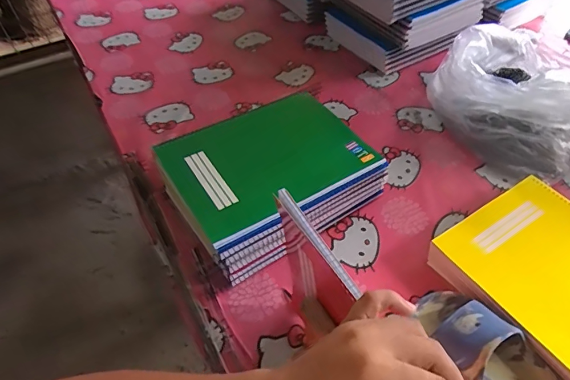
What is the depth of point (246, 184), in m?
0.566
